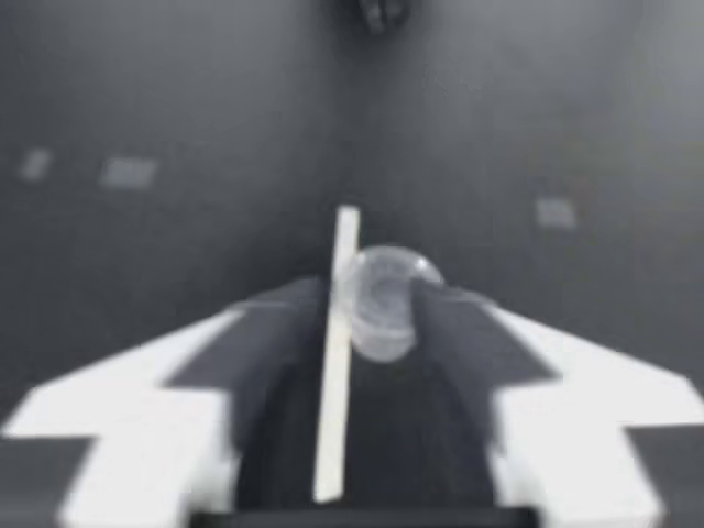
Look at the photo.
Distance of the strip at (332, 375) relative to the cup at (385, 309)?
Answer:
3.8 centimeters.
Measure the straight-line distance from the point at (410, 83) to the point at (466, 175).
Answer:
7.8 centimeters.
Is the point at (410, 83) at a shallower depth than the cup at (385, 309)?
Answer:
No.
